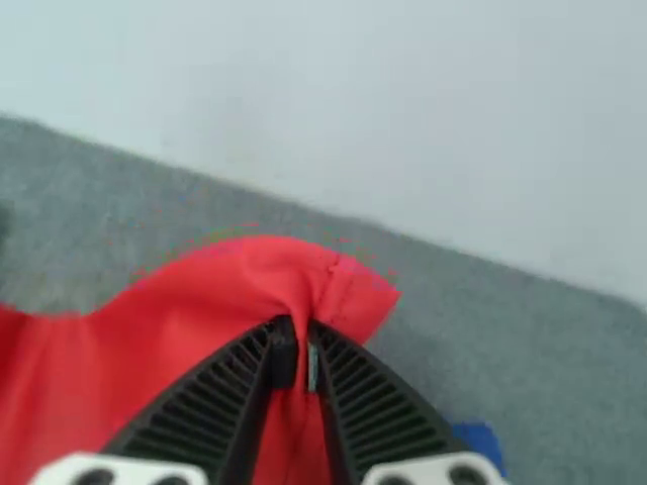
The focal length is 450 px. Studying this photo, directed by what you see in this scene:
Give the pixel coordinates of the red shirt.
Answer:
(153, 334)

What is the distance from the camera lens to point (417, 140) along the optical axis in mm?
514

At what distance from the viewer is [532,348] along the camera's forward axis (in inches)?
20.45

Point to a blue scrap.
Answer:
(475, 440)

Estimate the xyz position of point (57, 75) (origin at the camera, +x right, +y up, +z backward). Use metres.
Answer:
(-0.310, 0.189, -0.513)

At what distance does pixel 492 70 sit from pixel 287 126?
0.736 feet

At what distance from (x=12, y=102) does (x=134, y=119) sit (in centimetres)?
15.0

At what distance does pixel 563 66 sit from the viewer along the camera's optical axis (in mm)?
437

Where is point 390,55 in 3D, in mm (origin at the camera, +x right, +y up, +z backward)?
(57, 185, -451)

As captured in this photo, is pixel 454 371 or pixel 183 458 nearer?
pixel 183 458

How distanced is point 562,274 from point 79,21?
2.136 ft

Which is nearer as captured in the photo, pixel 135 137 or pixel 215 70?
pixel 215 70

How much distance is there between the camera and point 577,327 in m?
0.562

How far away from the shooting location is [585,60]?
431 mm

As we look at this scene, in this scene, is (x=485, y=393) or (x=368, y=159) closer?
(x=485, y=393)

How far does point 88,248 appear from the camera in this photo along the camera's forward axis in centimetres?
44.6

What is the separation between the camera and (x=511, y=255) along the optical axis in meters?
0.613

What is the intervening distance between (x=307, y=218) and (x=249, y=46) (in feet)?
0.650

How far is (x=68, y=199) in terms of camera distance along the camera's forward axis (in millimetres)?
478
